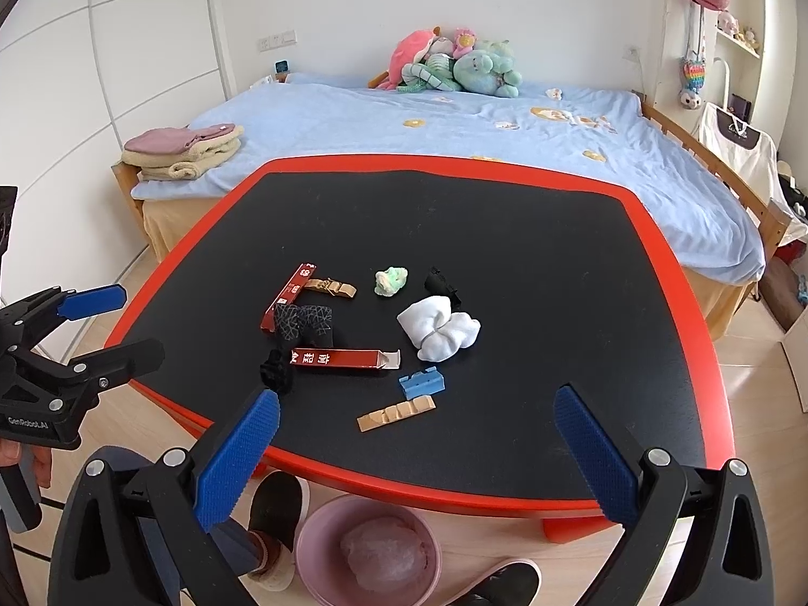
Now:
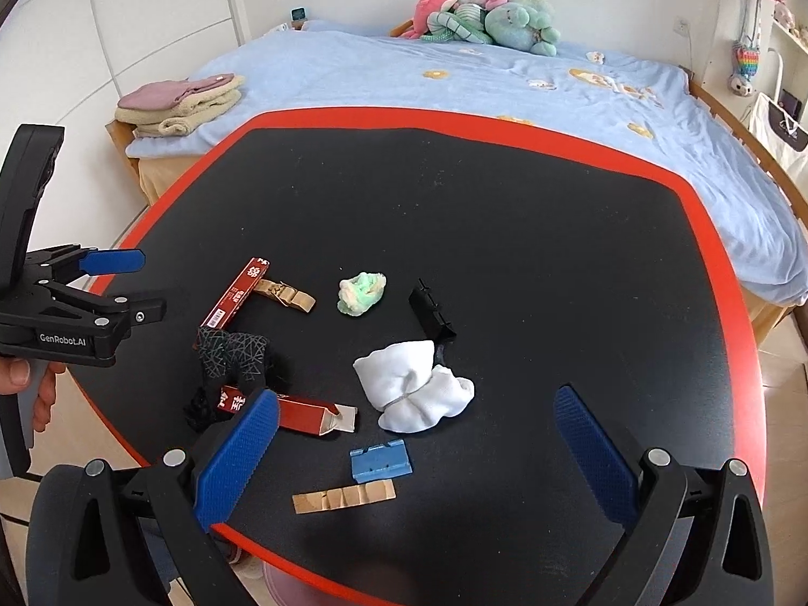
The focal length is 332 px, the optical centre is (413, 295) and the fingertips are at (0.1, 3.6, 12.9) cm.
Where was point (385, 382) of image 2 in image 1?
[421, 322]
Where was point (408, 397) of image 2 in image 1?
[438, 330]
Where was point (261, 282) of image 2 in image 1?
[310, 281]
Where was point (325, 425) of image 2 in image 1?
[380, 362]
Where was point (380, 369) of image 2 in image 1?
[417, 314]
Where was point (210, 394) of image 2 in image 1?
[285, 353]
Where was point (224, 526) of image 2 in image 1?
[297, 456]
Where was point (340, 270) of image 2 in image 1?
[370, 271]
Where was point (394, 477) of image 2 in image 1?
[433, 393]
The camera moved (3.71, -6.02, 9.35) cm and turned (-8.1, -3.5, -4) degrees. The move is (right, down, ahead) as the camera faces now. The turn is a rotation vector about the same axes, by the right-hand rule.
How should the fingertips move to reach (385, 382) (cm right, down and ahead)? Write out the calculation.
In image 1: (421, 322)
Lens distortion: small
Without the rotation = (421, 322) rotated by (8.1, 3.5, 4) degrees = (441, 276)
Disparity in y = 276 - 382 = -106 px
Pixels from centre = 276 - 295 = -19 px
Depth = (focal length * move down - pixels from centre * move ahead) / disparity = (332 * (-6.02) - (-19) * 9.35) / (-106) = (-1998.64 - (-177.65)) / (-106) = -1820.99 / (-106) = 17.2 cm
Right of the camera = (x - centre x) * depth / focal length = (385 - 413) * 17.2 / 332 = -1.5 cm
Down from the camera = (y - centre y) * depth / focal length = (382 - 295) * 17.2 / 332 = 4.5 cm
Offset = (right, down, depth) - fingertips = (-1.5, 4.5, 17.2) - (0.1, 3.6, 12.9) = (-1.6, 0.9, 4.3) cm
Would closing now pinch that exact spot? no
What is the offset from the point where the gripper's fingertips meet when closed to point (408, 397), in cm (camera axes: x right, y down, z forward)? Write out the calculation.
In image 1: (438, 330)
Lens distortion: small
Without the rotation = (438, 330) rotated by (8.1, 3.5, 4) degrees = (457, 285)
Disparity in y = 285 - 397 = -112 px
Pixels from centre = 285 - 295 = -10 px
Depth = (focal length * move down - pixels from centre * move ahead) / disparity = (332 * (-6.02) - (-10) * 9.35) / (-112) = (-1998.64 - (-93.5)) / (-112) = -1905.14 / (-112) = 17.0 cm
Right of the camera ≈ -0.3 cm
Down from the camera ≈ 5.4 cm
Offset = (right, down, depth) - fingertips = (-0.3, 5.4, 17.0) - (0.1, 3.6, 12.9) = (-0.4, 1.8, 4.1) cm
Would closing now pinch that exact spot? no
